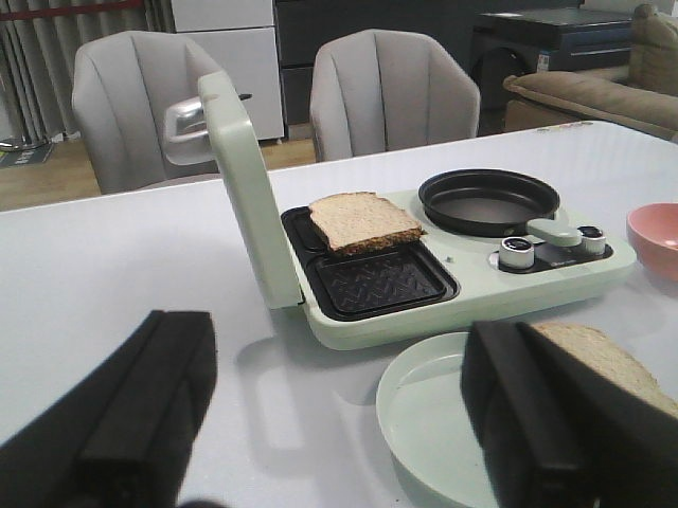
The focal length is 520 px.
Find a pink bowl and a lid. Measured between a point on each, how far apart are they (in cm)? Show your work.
Pink bowl: at (650, 222), depth ≈ 62.5 cm
Lid: at (234, 142), depth ≈ 34.4 cm
Difference across the image ≈ 44.3 cm
Depth difference = 62.5 - 34.4 = 28.1 cm
Straight-line distance = √(difference across the image² + depth difference²) = √(44.3² + 28.1²) = 52.5 cm
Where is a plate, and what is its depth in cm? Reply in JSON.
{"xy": [425, 423], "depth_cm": 42.0}
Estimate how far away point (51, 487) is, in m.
0.062
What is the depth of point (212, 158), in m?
0.391
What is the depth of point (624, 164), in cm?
91.7
